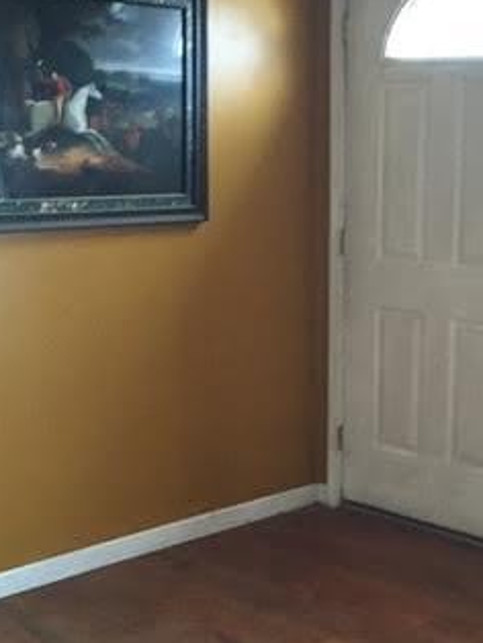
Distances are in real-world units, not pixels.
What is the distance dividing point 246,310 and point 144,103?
83cm

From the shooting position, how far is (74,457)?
3789 millimetres

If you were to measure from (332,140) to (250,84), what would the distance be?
0.37 meters

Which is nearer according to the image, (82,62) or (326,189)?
(82,62)

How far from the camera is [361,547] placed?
4.05m

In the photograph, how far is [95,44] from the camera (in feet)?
11.9

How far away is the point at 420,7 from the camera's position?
3990mm

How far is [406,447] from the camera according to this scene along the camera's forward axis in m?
4.24

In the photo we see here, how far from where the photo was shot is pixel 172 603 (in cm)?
360

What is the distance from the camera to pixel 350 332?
4357mm

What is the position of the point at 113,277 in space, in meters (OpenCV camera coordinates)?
(-0.40, -0.14, 3.81)

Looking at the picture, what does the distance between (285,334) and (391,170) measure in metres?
0.71

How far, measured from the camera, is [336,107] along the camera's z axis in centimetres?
426

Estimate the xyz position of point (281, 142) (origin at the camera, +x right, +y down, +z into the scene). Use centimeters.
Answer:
(14, -63, 426)

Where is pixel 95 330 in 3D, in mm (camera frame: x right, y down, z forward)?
(-458, 31, 3790)

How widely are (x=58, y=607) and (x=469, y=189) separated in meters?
1.86

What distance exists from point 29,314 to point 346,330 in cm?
126

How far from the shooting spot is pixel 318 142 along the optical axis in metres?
4.34

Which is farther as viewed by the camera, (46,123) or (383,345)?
(383,345)

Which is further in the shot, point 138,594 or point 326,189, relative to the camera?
point 326,189

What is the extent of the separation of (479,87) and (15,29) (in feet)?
4.73
